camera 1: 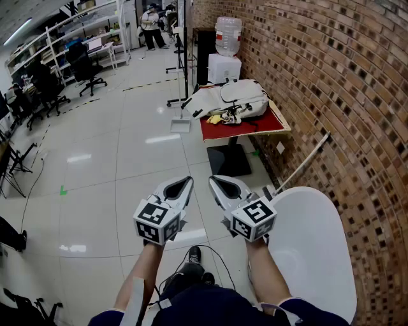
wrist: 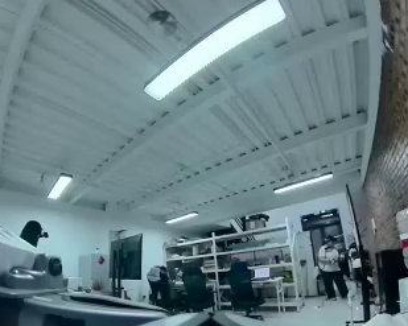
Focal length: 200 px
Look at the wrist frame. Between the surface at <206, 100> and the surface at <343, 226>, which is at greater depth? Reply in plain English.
The surface at <343, 226>, by depth.
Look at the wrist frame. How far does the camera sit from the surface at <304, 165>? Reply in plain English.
Somewhere near 3.77m.
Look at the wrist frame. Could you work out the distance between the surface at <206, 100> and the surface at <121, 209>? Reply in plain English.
Best guess: 3.85m.
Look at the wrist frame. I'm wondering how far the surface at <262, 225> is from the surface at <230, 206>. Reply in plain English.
Around 0.89m, point to point.
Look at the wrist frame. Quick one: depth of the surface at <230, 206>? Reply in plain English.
It's roughly 4.74m from the lens.
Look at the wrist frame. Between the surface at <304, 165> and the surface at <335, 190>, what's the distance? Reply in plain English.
Straight line: 1.01m.
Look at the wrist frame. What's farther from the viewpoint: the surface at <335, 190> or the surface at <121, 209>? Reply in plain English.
The surface at <121, 209> is the farther one.
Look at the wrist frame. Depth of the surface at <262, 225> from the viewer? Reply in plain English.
It's 4.34m away.
